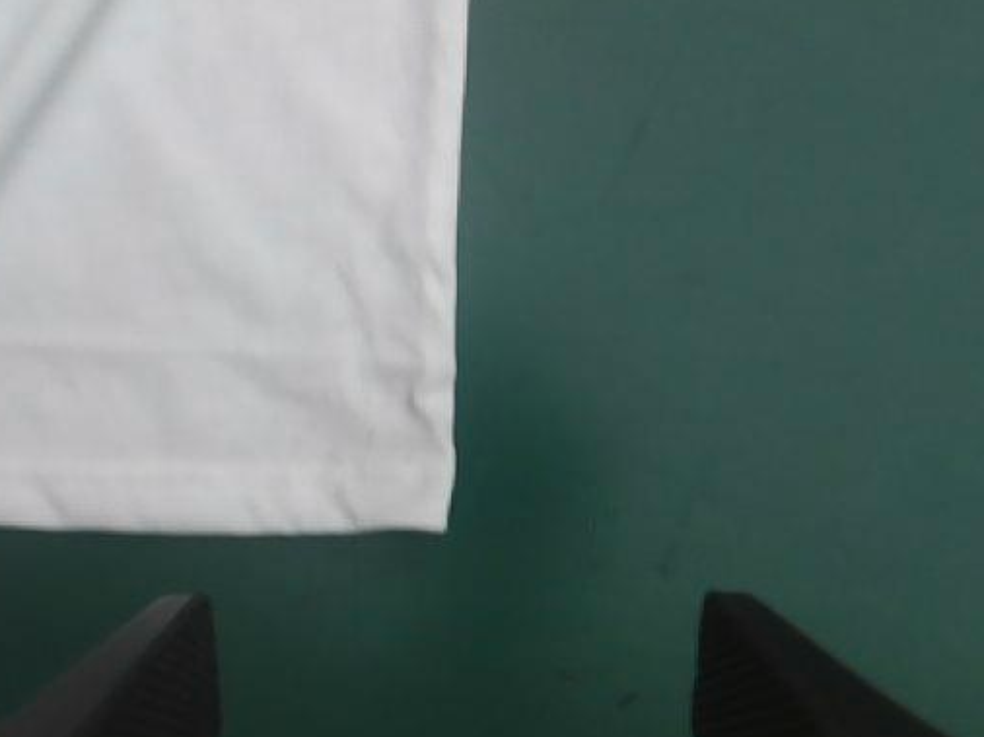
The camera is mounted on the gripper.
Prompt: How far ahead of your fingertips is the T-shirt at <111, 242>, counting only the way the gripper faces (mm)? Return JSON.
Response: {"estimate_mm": 180}

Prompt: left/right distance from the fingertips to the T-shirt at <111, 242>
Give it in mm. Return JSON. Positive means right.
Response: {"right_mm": -98}

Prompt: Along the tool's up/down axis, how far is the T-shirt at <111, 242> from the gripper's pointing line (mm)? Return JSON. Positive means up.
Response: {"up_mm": 19}

